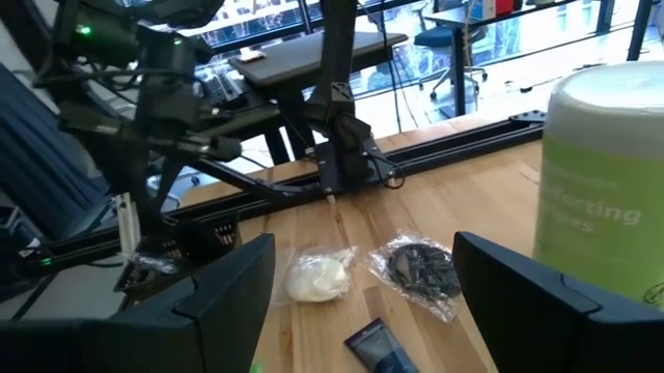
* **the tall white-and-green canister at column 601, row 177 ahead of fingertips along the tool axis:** 119 millimetres
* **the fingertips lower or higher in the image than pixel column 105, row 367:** higher
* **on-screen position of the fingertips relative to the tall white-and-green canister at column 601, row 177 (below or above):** below
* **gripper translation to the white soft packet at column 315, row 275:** left 38 millimetres, then down 184 millimetres, then forward 241 millimetres
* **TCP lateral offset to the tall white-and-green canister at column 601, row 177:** right 169 millimetres
